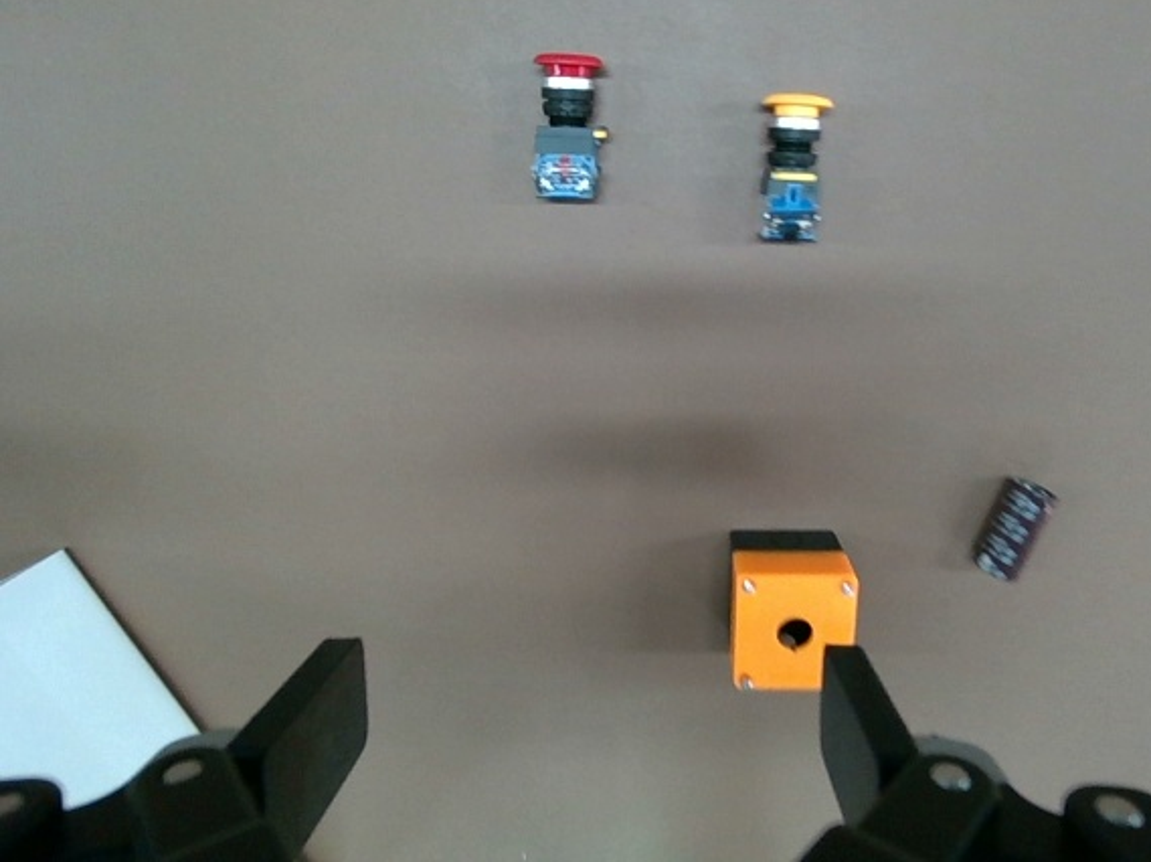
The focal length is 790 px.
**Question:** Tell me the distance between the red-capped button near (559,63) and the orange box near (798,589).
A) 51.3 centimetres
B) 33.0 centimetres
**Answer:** B)

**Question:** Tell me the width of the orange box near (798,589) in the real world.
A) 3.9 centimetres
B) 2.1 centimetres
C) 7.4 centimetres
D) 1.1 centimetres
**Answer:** C)

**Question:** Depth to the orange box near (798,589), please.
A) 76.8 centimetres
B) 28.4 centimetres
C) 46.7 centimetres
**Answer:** C)

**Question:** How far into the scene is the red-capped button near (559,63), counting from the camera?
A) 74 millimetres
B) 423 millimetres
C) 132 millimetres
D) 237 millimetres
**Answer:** B)

